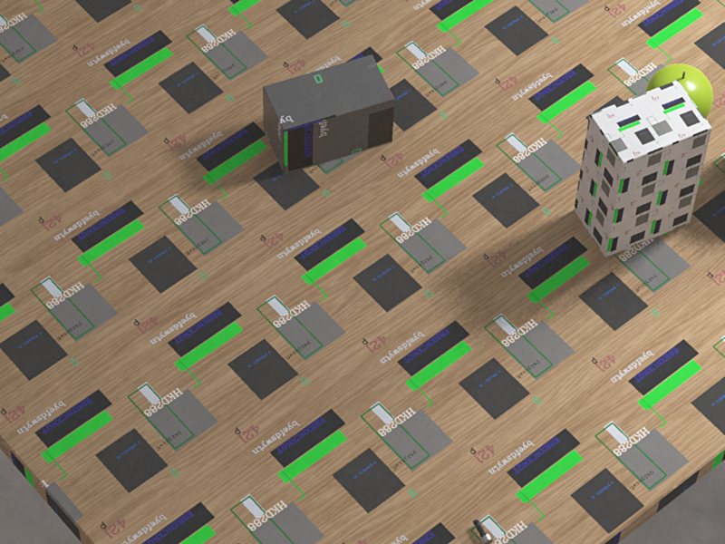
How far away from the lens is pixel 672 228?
2.423 m

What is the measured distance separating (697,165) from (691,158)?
20mm

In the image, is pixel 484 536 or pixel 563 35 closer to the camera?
pixel 484 536

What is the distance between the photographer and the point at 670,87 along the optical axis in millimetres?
2324

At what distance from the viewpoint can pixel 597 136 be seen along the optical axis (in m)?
2.306

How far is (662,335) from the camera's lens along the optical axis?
235.4cm

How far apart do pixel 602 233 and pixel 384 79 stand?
307 millimetres

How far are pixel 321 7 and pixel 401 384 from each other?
1.589 feet

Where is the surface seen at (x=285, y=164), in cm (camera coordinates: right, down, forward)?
(-8.0, -11.0, 243.9)

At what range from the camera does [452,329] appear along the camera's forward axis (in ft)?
7.719

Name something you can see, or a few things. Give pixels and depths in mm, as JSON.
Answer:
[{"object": "bolt", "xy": [482, 533], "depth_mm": 2218}]

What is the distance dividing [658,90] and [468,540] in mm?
479

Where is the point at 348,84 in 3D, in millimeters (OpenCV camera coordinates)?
(-14, -191, 2428)

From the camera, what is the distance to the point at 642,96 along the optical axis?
2317mm

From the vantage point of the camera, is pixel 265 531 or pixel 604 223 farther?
pixel 604 223

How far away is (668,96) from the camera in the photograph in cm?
231.7

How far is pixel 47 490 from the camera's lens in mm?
2243
